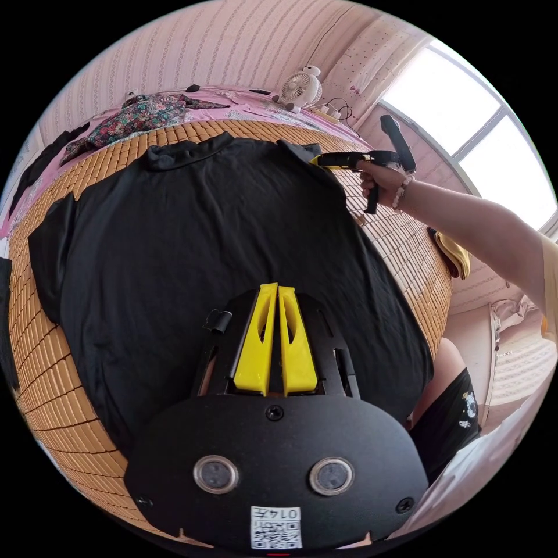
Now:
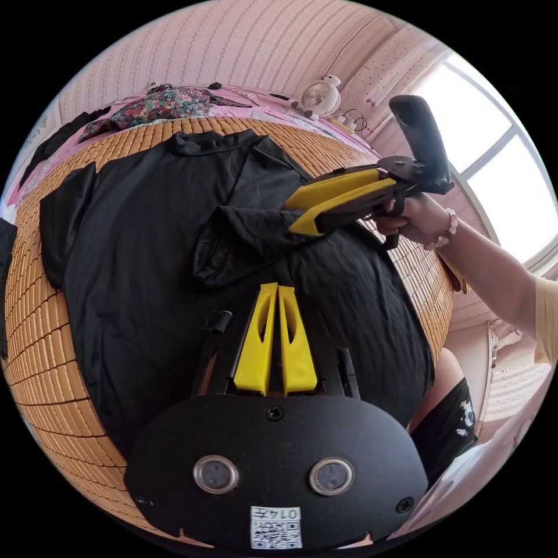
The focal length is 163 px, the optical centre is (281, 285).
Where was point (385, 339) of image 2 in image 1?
[377, 341]
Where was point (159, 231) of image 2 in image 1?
[139, 257]
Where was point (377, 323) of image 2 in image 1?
[367, 325]
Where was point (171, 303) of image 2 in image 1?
[158, 329]
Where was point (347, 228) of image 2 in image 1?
[332, 227]
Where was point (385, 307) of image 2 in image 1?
[376, 307]
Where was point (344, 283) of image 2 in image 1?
[329, 289]
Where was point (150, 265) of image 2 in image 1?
[135, 294]
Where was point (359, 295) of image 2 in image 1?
[346, 299]
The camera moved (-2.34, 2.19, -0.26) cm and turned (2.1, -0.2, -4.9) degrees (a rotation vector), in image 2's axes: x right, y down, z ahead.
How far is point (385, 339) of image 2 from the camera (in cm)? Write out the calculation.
In image 1: (377, 341)
Lens distortion: too large to triangulate
Estimated depth ≈ 22.3 cm
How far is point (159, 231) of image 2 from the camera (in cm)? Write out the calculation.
In image 1: (139, 257)
Lens distortion: too large to triangulate
Estimated depth ≈ 15.9 cm
